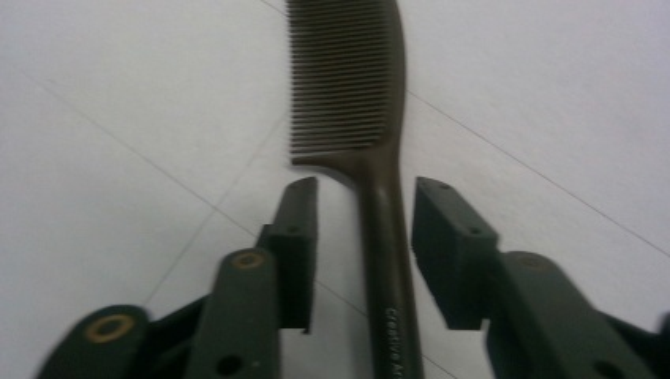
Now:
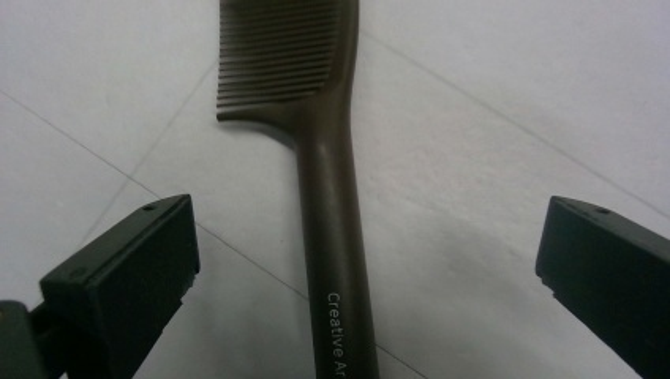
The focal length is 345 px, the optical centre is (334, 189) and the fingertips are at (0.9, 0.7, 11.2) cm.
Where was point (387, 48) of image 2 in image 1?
[428, 105]
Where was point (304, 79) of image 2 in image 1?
[362, 132]
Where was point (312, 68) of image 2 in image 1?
[369, 123]
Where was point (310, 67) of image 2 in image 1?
[368, 122]
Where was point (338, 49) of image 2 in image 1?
[391, 109]
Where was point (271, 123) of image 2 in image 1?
[335, 168]
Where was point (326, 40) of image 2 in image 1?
[380, 100]
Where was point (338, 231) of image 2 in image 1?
[394, 259]
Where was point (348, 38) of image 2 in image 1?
[398, 100]
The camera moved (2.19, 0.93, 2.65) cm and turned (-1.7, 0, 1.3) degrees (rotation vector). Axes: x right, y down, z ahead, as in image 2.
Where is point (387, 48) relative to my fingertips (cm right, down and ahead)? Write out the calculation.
In image 1: (428, 105)
Lens distortion: small
Corrected for the turn = (428, 105) rotated by (1.7, 0, -1.3) degrees = (427, 92)
Shift in y = 92 - 48 = 44 px
Pixels from centre = 92 - 189 = -97 px
Depth = (focal length * move down - pixels from centre * move ahead) / shift = (345 * 0.93 - (-97) * 2.65) / 44 = (320.85 - (-257.05)) / 44 = 577.9 / 44 = 13.1 cm
Right of the camera = (x - centre x) * depth / focal length = (387 - 334) * 13.1 / 345 = 2.0 cm
Down from the camera = (y - centre y) * depth / focal length = (48 - 189) * 13.1 / 345 = -5.4 cm
Offset = (right, down, depth) - fingertips = (2.0, -5.4, 13.1) - (0.9, 0.7, 11.2) = (1.1, -6.1, 1.9) cm
Between the fingers? no
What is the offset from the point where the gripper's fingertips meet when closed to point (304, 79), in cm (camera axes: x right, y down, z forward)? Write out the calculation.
In image 1: (362, 132)
Lens distortion: small
Corrected for the turn = (362, 132) rotated by (1.7, 0, -1.3) degrees = (361, 121)
Shift in x = 361 - 304 = 57 px
Pixels from centre = 361 - 334 = 27 px
Depth = (focal length * move right - pixels from centre * move ahead) / shift = (345 * 2.19 - 27 * 2.65) / 57 = (755.55 - 71.55) / 57 = 684 / 57 = 12.0 cm
Right of the camera = (x - centre x) * depth / focal length = (304 - 334) * 12.0 / 345 = -1.0 cm
Down from the camera = (y - centre y) * depth / focal length = (79 - 189) * 12.0 / 345 = -3.8 cm
Offset = (right, down, depth) - fingertips = (-1.0, -3.8, 12.0) - (0.9, 0.7, 11.2) = (-1.9, -4.5, 0.8) cm
Between the fingers? no
